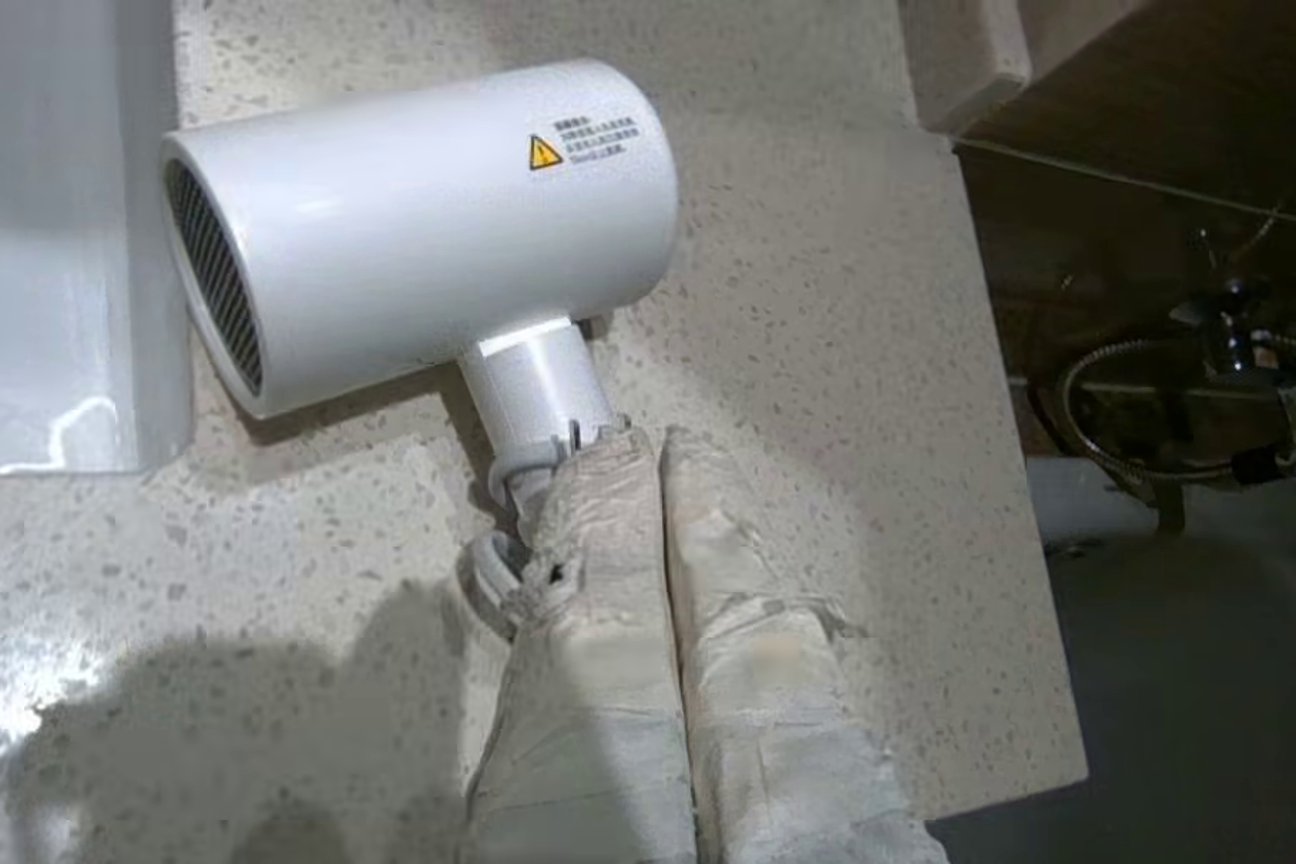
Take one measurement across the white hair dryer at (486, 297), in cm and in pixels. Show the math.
Real size ≈ 12.4 cm
Edges: (208, 348), (665, 266)
Size in the image = √((665 - 208)² + (348 - 266)²) = 464 px
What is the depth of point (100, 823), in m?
0.21
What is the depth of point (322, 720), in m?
0.24
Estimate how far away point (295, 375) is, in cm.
20.7
